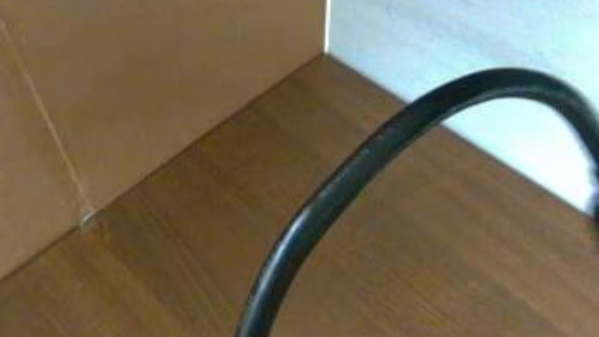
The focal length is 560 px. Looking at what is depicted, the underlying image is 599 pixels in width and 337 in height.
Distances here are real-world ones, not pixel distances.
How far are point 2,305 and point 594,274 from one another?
2.133ft

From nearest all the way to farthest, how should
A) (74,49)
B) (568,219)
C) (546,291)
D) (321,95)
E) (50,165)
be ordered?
(74,49), (50,165), (546,291), (568,219), (321,95)

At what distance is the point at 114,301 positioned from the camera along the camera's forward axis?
23.10 inches

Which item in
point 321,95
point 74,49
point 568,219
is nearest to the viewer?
point 74,49

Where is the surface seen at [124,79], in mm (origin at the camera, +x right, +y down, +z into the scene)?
(-185, -93, 585)

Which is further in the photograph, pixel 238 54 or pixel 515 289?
pixel 238 54

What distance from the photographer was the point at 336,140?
0.743 m

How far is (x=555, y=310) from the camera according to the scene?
598 mm

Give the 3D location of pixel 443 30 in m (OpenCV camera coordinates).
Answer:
(0.165, -0.160, 0.685)

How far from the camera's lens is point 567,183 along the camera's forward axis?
679 mm

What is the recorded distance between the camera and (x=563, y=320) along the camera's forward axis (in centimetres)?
59.1

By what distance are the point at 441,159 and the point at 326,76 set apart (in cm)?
20.6

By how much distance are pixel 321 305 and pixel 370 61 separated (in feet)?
1.210

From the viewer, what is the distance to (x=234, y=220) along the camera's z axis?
658 millimetres

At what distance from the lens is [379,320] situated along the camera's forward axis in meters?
0.583

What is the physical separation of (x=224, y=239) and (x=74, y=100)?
0.224 metres

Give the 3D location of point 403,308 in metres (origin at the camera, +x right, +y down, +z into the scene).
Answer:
(0.109, 0.149, 0.593)

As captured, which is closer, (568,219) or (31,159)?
(31,159)

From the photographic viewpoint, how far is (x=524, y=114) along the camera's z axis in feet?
2.195

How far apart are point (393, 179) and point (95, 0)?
39.5 cm

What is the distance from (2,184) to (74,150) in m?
0.083

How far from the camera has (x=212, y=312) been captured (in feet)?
1.910

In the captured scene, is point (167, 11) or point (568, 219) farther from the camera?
point (568, 219)
